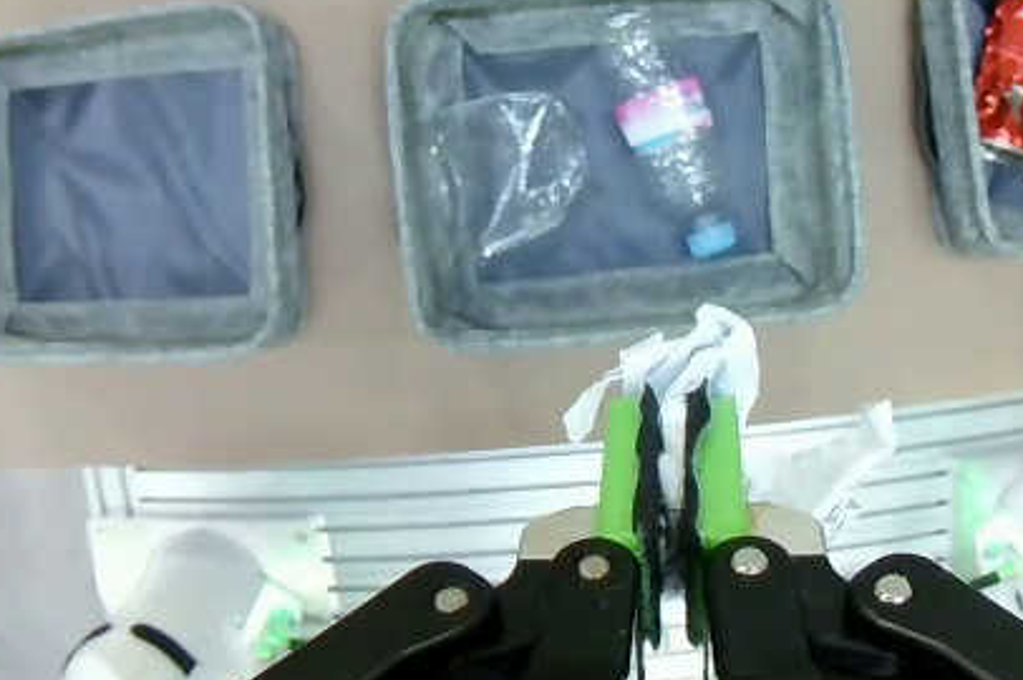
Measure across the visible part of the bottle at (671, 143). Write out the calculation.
Real size ≈ 16.7 cm
Endpoints: (629, 13), (709, 255)
Size in pixels = sqrt((709 - 629)^2 + (255 - 13)^2) = 255 px
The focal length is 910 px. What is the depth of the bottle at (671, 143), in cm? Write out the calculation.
Distance = focal length * real size / size in pixels = 910 * 16.7 / 255 = 59.6 cm
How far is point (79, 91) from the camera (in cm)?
59.1
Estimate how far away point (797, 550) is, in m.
0.115
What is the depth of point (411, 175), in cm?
54.6
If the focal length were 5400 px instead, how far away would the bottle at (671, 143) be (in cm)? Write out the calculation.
Distance = focal length * real size / size in pixels = 5400 * 16.7 / 255 = 353.6 cm
